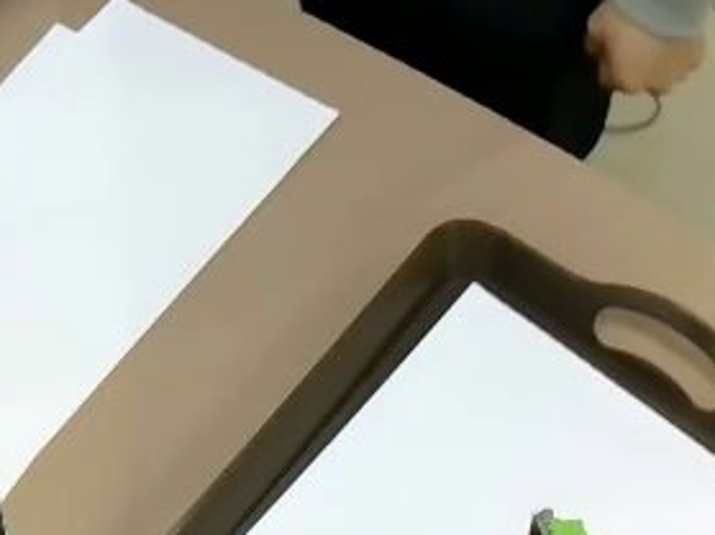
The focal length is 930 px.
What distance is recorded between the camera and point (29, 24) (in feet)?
2.148

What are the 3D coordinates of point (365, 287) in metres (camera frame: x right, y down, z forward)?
(0.005, 0.012, 0.530)

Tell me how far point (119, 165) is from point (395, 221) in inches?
7.30

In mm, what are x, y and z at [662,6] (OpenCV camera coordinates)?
(217, -182, 611)

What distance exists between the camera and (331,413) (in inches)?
19.27

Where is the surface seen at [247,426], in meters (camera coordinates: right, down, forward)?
(-0.059, 0.087, 0.498)

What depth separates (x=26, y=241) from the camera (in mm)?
564

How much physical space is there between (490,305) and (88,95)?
1.026 ft

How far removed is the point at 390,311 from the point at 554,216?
0.121 m

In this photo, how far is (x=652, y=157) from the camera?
5.245ft

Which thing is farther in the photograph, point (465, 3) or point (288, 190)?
point (465, 3)

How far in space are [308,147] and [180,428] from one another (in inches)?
7.69

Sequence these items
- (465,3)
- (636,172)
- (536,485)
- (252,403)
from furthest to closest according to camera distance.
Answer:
1. (636,172)
2. (465,3)
3. (252,403)
4. (536,485)

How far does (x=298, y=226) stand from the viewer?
0.553 m

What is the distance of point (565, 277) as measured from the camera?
0.497m

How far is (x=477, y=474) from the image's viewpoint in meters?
0.471

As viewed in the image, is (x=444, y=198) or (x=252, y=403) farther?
(x=444, y=198)

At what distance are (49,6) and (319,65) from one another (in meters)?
0.224

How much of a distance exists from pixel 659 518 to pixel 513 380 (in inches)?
4.27

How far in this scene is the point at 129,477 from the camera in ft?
1.601

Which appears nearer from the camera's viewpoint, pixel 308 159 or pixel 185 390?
pixel 185 390

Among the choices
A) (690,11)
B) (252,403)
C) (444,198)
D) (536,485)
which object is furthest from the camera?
(690,11)

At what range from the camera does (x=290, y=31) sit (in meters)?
0.627
